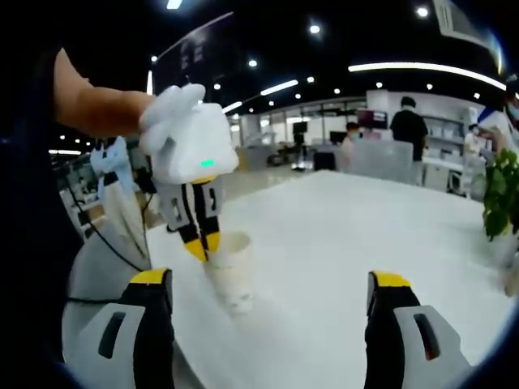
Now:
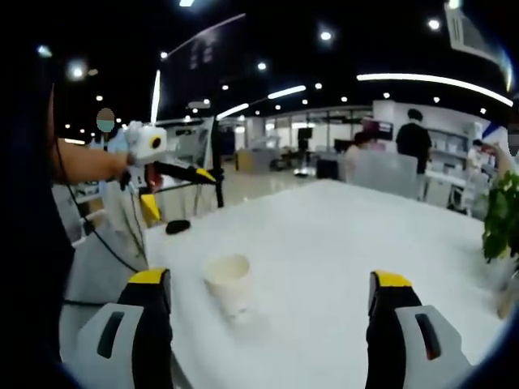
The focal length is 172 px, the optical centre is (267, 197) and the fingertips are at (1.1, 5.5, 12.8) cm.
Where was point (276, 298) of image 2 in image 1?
[279, 290]
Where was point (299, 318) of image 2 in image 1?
[302, 310]
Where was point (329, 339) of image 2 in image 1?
[332, 330]
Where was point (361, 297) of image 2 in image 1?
[361, 290]
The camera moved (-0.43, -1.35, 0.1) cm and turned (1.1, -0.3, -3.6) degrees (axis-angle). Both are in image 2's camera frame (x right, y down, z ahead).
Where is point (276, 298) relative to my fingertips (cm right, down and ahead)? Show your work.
Match in image 1: (279, 290)
Lens distortion: too large to triangulate
Depth ≈ 28.7 cm
Right of the camera ≈ 1.7 cm
Down from the camera ≈ 19.4 cm
From the fingertips = (right, down, depth) - fingertips = (1.7, 19.4, 28.7) - (1.1, 5.5, 12.8) = (0.6, 13.9, 15.9) cm
Between the fingers? no
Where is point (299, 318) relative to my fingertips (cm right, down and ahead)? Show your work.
Match in image 1: (302, 310)
Lens distortion: too large to triangulate
Depth ≈ 23.8 cm
Right of the camera ≈ 5.5 cm
Down from the camera ≈ 21.0 cm
From the fingertips = (right, down, depth) - fingertips = (5.5, 21.0, 23.8) - (1.1, 5.5, 12.8) = (4.4, 15.5, 11.0) cm
Between the fingers? no
